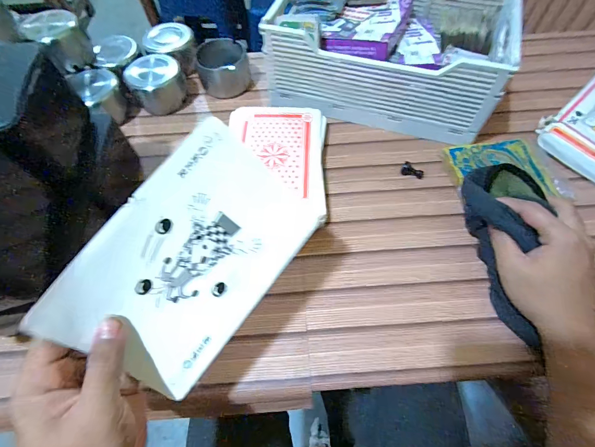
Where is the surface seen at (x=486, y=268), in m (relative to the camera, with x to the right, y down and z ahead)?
(0.210, 0.050, 0.350)

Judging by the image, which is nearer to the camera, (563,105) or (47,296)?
(47,296)

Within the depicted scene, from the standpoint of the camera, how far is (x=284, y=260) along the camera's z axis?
26.6 centimetres

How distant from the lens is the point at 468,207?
363 mm

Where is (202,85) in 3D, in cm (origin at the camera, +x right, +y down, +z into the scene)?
(-15.6, -22.5, 51.3)

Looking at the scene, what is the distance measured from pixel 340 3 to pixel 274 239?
390mm

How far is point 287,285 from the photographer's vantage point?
0.34m

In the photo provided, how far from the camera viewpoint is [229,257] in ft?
0.83

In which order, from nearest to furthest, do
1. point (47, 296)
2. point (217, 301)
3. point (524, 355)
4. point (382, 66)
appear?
point (47, 296) < point (217, 301) < point (524, 355) < point (382, 66)

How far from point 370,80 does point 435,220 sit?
0.21 m

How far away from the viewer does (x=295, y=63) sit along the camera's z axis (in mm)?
436

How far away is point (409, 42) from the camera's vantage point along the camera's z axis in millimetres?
438

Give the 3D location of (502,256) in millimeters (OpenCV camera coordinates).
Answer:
(202, 32, 308)

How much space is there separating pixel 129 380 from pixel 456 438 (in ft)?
1.17

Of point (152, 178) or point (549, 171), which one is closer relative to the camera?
point (152, 178)

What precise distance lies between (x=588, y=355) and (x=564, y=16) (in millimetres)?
761

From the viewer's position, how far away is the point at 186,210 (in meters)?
0.24

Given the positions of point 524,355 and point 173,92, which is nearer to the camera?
point 524,355

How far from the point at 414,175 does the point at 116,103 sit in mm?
439

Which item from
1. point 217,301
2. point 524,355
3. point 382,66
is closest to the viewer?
point 217,301

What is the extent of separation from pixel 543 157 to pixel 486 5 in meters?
0.23

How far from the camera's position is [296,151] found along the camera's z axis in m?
0.41

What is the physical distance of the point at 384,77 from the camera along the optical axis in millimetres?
415
